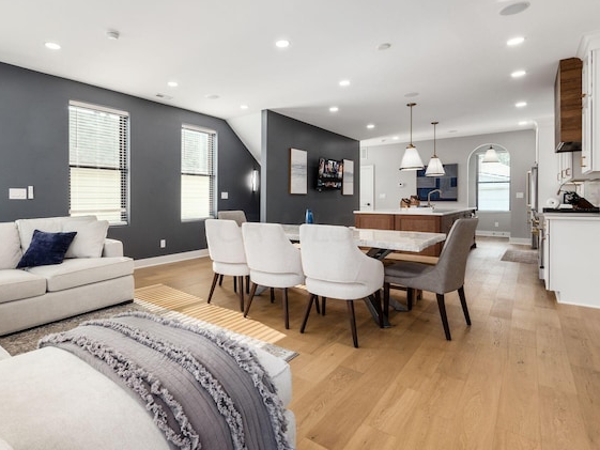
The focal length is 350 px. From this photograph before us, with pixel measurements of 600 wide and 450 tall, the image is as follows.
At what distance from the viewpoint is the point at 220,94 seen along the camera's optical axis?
495cm

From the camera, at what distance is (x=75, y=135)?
4.46 meters

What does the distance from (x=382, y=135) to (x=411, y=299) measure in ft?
18.7

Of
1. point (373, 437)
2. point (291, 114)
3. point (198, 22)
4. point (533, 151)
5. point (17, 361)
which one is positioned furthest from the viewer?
point (533, 151)

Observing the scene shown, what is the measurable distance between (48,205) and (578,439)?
5232 mm

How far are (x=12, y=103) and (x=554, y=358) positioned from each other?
18.6 feet

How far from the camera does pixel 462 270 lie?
2.78 metres

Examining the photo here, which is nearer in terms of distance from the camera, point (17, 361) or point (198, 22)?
point (17, 361)

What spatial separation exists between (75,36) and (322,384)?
12.1ft

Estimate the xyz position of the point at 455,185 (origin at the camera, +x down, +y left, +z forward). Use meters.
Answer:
(-1.01, -3.96, 9.11)

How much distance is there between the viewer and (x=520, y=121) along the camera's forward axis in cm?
704

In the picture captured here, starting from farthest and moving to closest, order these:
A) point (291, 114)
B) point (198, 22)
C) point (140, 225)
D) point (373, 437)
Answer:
point (291, 114) > point (140, 225) > point (198, 22) > point (373, 437)

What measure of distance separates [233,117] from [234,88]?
1.71 metres

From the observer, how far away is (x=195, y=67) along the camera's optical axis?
3.97 meters

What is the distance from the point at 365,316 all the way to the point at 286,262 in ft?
2.99

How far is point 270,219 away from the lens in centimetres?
596

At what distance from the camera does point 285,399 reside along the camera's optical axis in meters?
1.06

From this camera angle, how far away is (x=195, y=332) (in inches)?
44.9

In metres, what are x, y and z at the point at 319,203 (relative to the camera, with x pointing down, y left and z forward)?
(-0.45, -0.39, 7.33)

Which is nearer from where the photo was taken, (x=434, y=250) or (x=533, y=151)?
(x=434, y=250)

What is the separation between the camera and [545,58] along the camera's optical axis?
3.85 m

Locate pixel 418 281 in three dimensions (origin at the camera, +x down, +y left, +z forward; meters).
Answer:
(0.43, -0.89, 2.67)

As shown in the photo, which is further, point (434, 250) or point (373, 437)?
point (434, 250)
